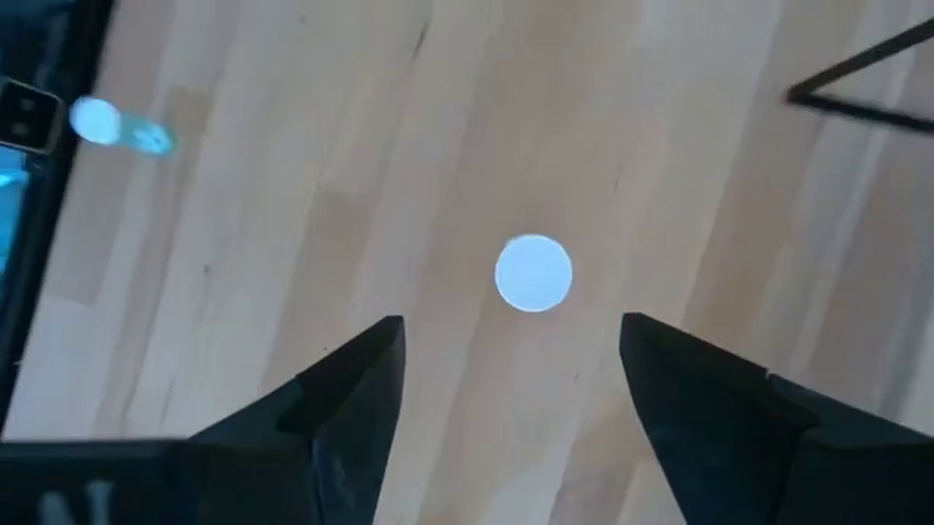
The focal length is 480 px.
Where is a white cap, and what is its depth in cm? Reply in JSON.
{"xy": [533, 273], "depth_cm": 27.7}
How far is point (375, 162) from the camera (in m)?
0.345
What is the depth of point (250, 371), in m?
0.353
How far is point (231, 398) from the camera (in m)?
0.354
